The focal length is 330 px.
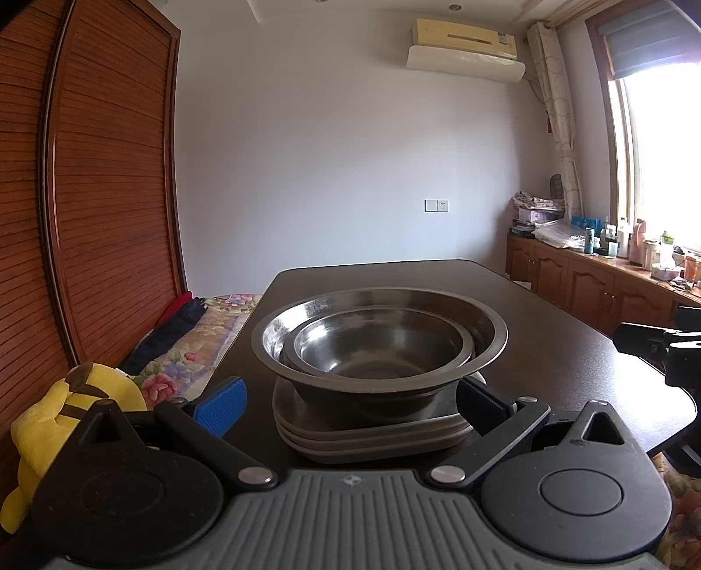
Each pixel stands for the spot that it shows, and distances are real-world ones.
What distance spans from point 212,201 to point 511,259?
2096mm

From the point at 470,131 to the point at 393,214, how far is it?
812 mm

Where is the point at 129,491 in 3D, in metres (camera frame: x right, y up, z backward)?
(-0.046, -0.038, -0.046)

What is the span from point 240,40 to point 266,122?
71.8 cm

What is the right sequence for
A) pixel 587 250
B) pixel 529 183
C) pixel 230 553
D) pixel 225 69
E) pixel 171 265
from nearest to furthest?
pixel 230 553
pixel 171 265
pixel 587 250
pixel 225 69
pixel 529 183

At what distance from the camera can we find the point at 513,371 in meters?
0.29

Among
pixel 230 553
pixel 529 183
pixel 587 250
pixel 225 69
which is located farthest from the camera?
pixel 529 183

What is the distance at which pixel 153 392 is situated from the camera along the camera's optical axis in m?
0.67

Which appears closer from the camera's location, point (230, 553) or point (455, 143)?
point (230, 553)

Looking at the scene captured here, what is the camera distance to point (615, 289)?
1102 mm

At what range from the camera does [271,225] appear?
2.04 meters

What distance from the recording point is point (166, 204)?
110.1 centimetres

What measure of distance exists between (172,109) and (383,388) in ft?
4.74

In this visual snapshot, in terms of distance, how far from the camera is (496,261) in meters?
2.17

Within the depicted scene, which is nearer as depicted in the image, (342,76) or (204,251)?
(342,76)

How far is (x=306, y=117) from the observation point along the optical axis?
183.5cm

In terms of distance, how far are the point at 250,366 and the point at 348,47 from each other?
2235mm

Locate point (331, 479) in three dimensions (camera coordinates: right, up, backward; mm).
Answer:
(-5, -36, -60)

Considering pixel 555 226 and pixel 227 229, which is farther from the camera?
pixel 227 229

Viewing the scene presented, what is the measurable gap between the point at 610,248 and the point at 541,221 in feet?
1.94

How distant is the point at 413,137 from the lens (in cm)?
190.4

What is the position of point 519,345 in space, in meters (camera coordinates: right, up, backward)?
(0.188, -0.048, -0.334)

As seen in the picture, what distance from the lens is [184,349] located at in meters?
0.88
